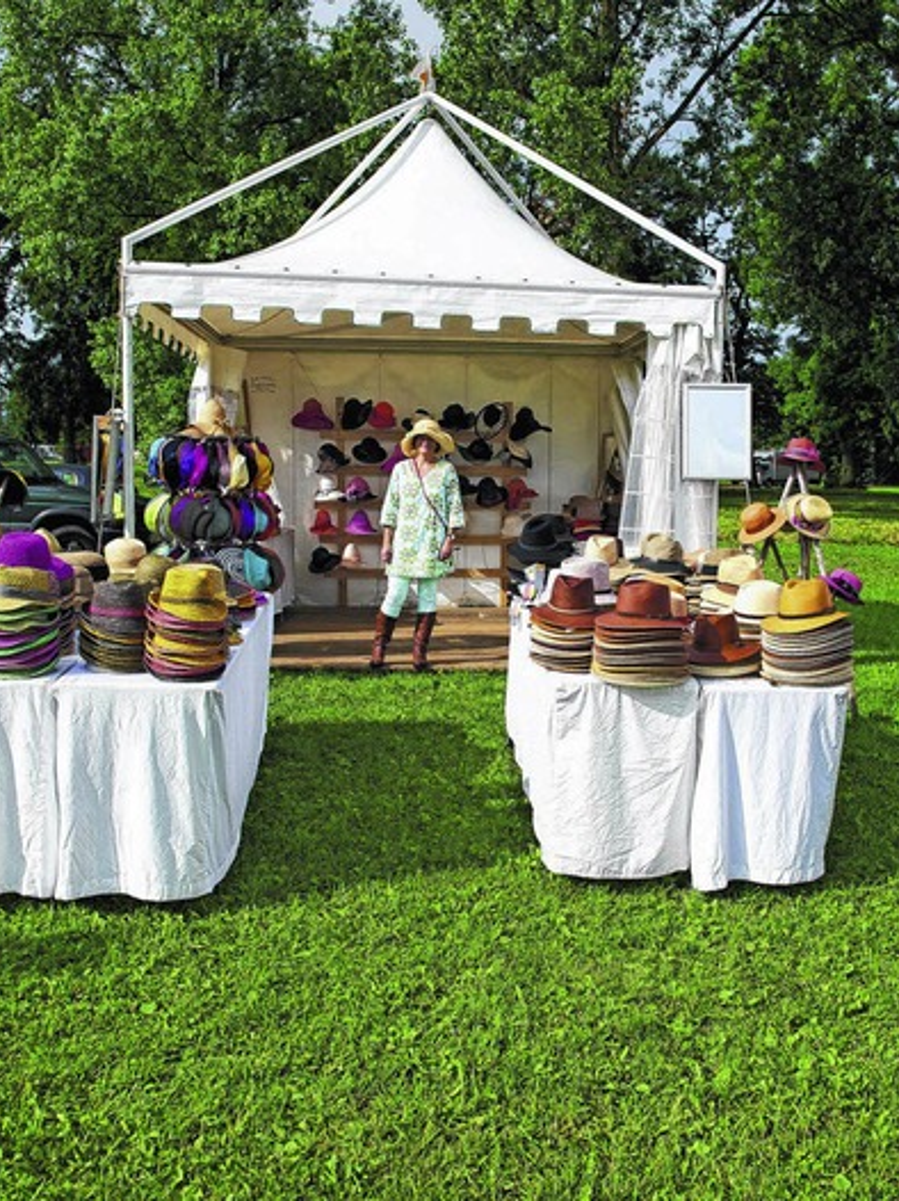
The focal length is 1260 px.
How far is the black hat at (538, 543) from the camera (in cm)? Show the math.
Opposite edges: (509, 549), (574, 549)
True span ≈ 38.4 cm
Span in the image = 574 − 509 = 65 px
Depth = focal length × true span / span in the image = 1260 × 38.4 / 65 = 744.4 cm
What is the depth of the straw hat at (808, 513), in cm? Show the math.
Opposite edges: (784, 514), (833, 514)
True span ≈ 28.2 cm
Span in the image = 833 − 784 = 49 px
Depth = focal length × true span / span in the image = 1260 × 28.2 / 49 = 725.1 cm
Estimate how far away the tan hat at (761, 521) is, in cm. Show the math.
Opposite edges: (739, 520), (785, 520)
True span ≈ 27.5 cm
Span in the image = 785 − 739 = 46 px
Depth = focal length × true span / span in the image = 1260 × 27.5 / 46 = 753.3 cm
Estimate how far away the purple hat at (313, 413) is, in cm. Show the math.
Opposite edges: (290, 422), (334, 422)
True span ≈ 37.9 cm
Span in the image = 334 − 290 = 44 px
Depth = focal length × true span / span in the image = 1260 × 37.9 / 44 = 1085.3 cm
